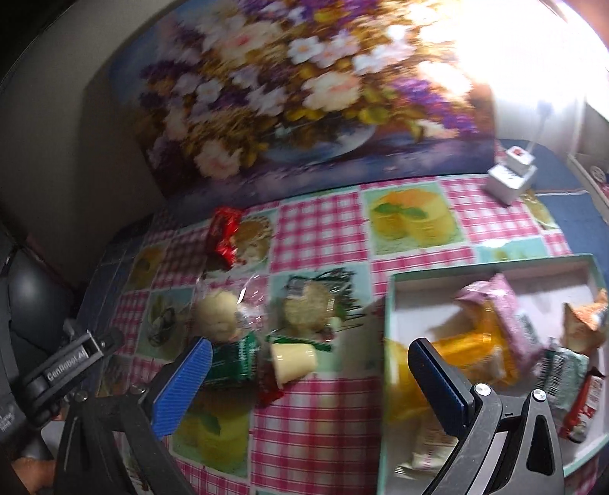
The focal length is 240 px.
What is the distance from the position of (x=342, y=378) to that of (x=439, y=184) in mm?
288

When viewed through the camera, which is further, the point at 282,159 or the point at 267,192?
the point at 267,192

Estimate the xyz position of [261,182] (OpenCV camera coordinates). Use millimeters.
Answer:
(-69, -105, 366)

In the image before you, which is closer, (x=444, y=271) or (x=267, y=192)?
(x=444, y=271)

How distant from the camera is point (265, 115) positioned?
29.8 centimetres

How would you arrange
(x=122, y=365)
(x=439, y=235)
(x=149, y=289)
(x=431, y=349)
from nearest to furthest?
(x=431, y=349)
(x=439, y=235)
(x=122, y=365)
(x=149, y=289)

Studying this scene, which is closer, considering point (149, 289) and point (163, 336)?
point (163, 336)

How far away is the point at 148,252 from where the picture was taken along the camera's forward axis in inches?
17.45

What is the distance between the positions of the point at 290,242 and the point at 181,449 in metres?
0.309

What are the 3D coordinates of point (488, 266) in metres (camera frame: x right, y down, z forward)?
(0.177, 0.014, 0.177)

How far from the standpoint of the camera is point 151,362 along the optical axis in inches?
10.46

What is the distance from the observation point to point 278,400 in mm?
193

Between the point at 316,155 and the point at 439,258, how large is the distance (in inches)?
8.57

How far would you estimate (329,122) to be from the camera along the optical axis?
29.4 centimetres

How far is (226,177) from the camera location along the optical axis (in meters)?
0.367

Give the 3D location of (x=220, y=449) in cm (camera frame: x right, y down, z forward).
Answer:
(-9.1, 21.0, 17.0)

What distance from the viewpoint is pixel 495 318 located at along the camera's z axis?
0.139 metres

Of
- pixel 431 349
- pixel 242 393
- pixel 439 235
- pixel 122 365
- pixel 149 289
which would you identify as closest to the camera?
pixel 431 349

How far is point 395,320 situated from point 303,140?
26.4 centimetres

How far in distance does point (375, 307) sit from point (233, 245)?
0.690ft

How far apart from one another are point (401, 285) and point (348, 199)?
0.535ft

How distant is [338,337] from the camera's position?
0.712 feet

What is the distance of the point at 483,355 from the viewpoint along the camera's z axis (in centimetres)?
11.3
